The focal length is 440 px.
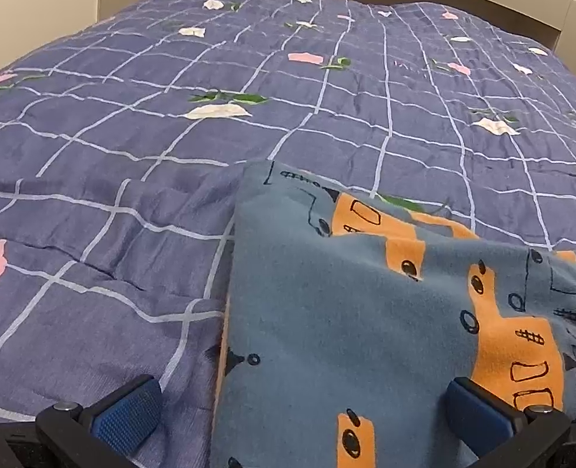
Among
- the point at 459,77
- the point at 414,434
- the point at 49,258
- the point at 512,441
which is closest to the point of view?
the point at 512,441

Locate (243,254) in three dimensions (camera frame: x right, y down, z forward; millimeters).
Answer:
(-16, 7, 155)

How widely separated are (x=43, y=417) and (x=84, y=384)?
58 mm

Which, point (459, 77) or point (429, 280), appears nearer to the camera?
point (429, 280)

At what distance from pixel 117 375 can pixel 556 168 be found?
0.398 meters

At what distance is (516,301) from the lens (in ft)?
0.555

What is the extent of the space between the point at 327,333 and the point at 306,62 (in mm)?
408

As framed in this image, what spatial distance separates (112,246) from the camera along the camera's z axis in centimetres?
19.7

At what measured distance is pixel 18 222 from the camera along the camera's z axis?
19.8 cm

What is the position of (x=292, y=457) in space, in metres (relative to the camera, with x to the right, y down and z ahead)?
(0.001, 0.061, 0.109)

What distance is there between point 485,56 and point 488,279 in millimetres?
713

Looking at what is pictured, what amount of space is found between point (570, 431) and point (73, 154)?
28.3 centimetres

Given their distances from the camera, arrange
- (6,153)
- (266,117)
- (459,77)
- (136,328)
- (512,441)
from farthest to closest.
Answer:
1. (459,77)
2. (266,117)
3. (6,153)
4. (136,328)
5. (512,441)

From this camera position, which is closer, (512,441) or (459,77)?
(512,441)

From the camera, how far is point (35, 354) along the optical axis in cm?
14.2

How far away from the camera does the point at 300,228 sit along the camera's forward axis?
16.9 cm

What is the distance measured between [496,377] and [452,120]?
340 millimetres

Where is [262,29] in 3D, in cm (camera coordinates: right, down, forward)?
(-4.0, -30.3, 60.2)

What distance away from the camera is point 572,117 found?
0.540 metres

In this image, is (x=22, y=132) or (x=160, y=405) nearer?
(x=160, y=405)

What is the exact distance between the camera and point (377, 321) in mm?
145

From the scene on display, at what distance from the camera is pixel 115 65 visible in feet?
1.304

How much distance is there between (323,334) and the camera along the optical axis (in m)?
0.139
